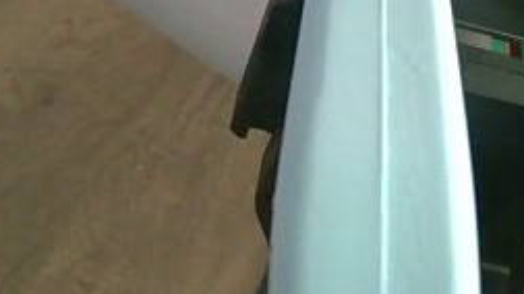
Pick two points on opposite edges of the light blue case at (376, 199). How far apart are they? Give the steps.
True size ≈ 1.6 cm
Opposite edges: (274, 199), (473, 199)
Size in pixels = 473 − 274 = 199 px
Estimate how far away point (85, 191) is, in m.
0.532
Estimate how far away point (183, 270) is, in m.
0.528
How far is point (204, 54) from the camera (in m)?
0.793
